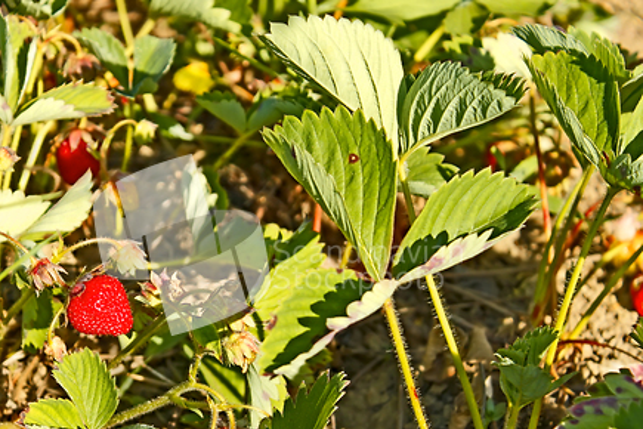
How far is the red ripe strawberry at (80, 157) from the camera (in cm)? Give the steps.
Opposite edges: (74, 129), (95, 178)
Real size ≈ 2.0 cm
Size in pixels = √((95 - 74)² + (178 - 129)²) = 53 px
Focal length ≈ 1700 px
Depth = focal length × real size / size in pixels = 1700 × 2.0 / 53 = 64.2 cm
